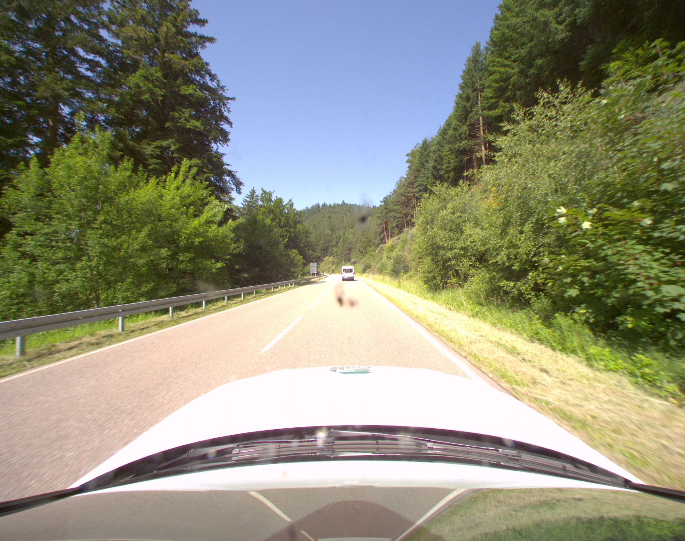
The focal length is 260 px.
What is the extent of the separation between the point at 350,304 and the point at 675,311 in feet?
30.8

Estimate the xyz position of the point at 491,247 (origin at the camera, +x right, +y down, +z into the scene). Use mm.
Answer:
(4736, -682, 8387)

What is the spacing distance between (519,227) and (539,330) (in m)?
3.31

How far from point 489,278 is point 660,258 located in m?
4.19

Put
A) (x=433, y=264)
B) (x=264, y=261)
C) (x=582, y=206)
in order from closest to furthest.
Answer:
(x=582, y=206) → (x=433, y=264) → (x=264, y=261)

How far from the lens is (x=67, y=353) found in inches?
203

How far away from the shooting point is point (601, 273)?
486 cm

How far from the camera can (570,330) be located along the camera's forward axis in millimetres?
4839

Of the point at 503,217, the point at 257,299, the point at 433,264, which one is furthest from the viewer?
the point at 257,299

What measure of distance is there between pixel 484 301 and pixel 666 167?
18.3 feet

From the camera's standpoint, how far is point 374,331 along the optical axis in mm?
6505

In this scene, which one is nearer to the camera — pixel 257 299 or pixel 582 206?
pixel 582 206

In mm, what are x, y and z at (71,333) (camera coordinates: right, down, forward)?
(-7784, 1796, 7228)

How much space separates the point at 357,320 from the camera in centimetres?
799

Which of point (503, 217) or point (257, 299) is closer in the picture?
point (503, 217)

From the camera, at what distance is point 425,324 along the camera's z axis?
741 cm

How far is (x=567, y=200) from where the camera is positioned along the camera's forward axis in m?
6.91

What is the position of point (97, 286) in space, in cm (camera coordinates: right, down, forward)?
(-934, 63, 958)

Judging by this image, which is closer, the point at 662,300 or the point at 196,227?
the point at 662,300

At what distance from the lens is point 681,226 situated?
4.60 m

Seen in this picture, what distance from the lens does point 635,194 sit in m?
4.93

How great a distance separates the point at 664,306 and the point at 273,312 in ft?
32.7

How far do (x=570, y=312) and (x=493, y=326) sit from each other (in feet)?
6.76
